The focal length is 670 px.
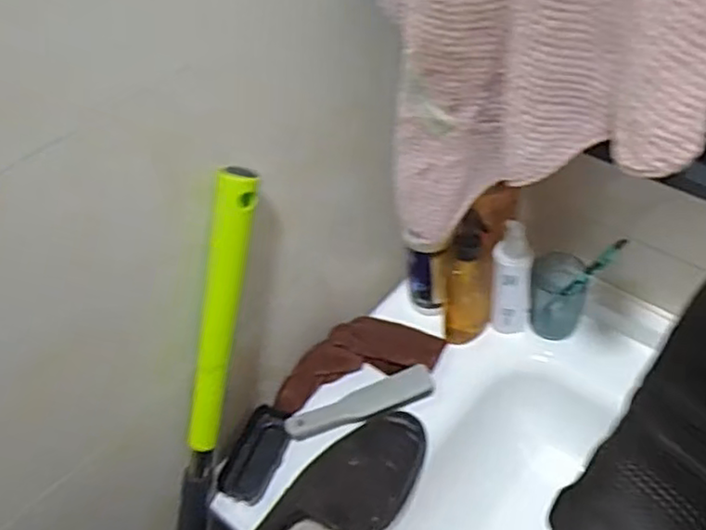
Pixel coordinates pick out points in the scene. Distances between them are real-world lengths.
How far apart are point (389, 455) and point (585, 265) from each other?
31.9 cm

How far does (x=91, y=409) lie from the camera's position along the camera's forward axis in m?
0.715

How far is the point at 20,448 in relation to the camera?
66.1 cm

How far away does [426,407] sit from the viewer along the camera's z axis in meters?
0.804

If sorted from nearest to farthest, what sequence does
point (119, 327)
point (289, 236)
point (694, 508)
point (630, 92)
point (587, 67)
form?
point (694, 508), point (630, 92), point (587, 67), point (119, 327), point (289, 236)

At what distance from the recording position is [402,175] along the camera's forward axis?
623 mm

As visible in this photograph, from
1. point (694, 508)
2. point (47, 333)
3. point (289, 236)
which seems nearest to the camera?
point (694, 508)

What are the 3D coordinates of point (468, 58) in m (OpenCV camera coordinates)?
(0.094, -0.166, 0.533)

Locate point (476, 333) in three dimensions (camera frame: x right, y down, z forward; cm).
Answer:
(16.1, 9.0, 86.2)

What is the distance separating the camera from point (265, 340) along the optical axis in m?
0.818

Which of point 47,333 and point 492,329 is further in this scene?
point 492,329

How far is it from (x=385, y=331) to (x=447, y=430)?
0.142 m

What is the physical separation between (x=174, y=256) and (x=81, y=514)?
0.308 metres

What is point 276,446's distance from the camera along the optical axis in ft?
2.570

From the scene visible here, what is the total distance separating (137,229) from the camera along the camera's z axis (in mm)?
679

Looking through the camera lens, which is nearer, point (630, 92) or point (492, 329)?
point (630, 92)

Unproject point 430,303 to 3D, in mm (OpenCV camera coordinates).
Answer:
(100, 50, 858)

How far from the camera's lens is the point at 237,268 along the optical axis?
62.6 centimetres

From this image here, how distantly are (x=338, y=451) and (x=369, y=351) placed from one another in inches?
5.42

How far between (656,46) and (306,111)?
471 mm

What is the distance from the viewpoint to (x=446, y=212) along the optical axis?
64.7 centimetres

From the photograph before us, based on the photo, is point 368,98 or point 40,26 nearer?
point 40,26

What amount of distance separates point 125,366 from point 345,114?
1.245ft
